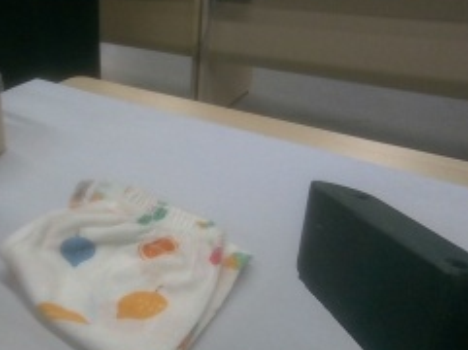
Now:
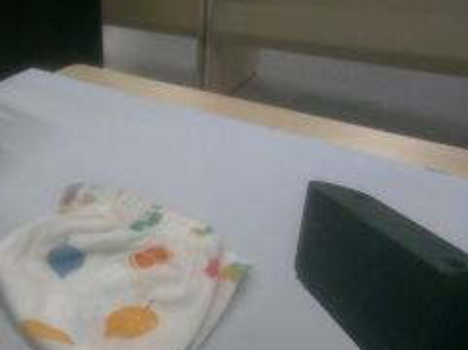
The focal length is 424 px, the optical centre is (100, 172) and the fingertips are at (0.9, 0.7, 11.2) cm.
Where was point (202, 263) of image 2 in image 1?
[206, 252]
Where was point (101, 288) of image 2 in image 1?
[112, 275]
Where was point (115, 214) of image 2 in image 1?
[123, 209]
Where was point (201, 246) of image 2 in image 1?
[205, 238]
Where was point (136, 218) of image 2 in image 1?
[144, 213]
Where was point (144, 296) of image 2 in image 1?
[153, 282]
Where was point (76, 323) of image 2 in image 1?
[90, 306]
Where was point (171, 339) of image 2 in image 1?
[180, 319]
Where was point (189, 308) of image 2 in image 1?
[195, 292]
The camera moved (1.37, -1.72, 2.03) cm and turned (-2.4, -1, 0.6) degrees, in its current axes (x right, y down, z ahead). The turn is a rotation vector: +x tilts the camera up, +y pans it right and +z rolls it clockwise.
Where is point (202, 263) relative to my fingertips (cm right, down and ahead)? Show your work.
Same point in image 1: (206, 252)
Lens distortion: small
Corrected for the turn = (206, 252) rotated by (2.4, 1, -0.6) degrees = (214, 233)
Parallax in y = 233 - 263 = -30 px
Pixels from centre = 233 - 172 = 61 px
Depth = (focal length * move down - pixels from centre * move ahead) / parallax = (424 * (-1.72) - 61 * 2.03) / (-30) = (-729.28 - 123.83) / (-30) = -853.11 / (-30) = 28.4 cm
Right of the camera = (x - centre x) * depth / focal length = (202 - 100) * 28.4 / 424 = 6.8 cm
Down from the camera = (y - centre y) * depth / focal length = (263 - 172) * 28.4 / 424 = 6.1 cm
From the fingertips = (right, down, depth) - fingertips = (6.8, 6.1, 28.4) - (0.9, 0.7, 11.2) = (5.9, 5.4, 17.2) cm
Between the fingers? no
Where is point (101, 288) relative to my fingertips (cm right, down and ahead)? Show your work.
Same point in image 1: (112, 275)
Lens distortion: small
Corrected for the turn = (112, 275) rotated by (2.4, 1, -0.6) degrees = (120, 256)
Parallax in y = 256 - 288 = -32 px
Pixels from centre = 256 - 172 = 84 px
Depth = (focal length * move down - pixels from centre * move ahead) / parallax = (424 * (-1.72) - 84 * 2.03) / (-32) = (-729.28 - 170.52) / (-32) = -899.8 / (-32) = 28.1 cm
Right of the camera = (x - centre x) * depth / focal length = (101 - 100) * 28.1 / 424 = 0.1 cm
Down from the camera = (y - centre y) * depth / focal length = (288 - 172) * 28.1 / 424 = 7.7 cm
From the fingertips = (right, down, depth) - fingertips = (0.1, 7.7, 28.1) - (0.9, 0.7, 11.2) = (-0.8, 7.0, 16.9) cm
Between the fingers? no
